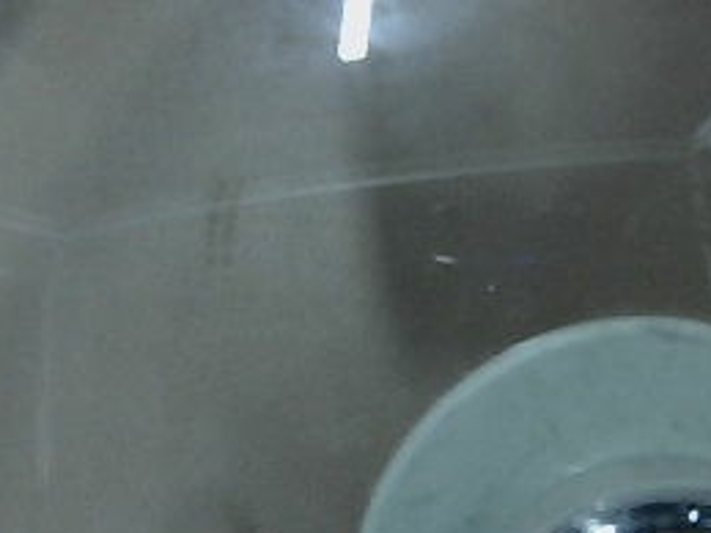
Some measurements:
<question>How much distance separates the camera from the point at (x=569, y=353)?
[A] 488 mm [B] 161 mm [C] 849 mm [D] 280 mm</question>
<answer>B</answer>
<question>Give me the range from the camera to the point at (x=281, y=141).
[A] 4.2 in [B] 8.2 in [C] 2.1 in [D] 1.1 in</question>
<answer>B</answer>
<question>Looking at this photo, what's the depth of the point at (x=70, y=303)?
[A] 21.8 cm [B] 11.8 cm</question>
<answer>A</answer>
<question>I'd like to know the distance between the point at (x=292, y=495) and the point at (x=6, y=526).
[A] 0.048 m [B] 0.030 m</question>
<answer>A</answer>
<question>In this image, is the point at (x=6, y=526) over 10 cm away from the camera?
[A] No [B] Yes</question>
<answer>B</answer>
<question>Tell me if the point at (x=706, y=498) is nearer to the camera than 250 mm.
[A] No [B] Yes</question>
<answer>B</answer>
